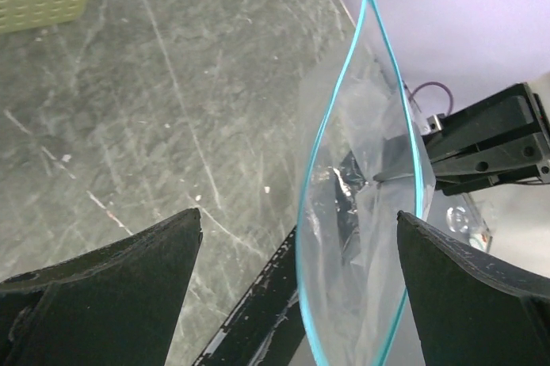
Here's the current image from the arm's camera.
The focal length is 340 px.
<question>Would you say the basket at x=18, y=9 is less than 73 centimetres from the gripper's fingertips?</question>
<answer>Yes.</answer>
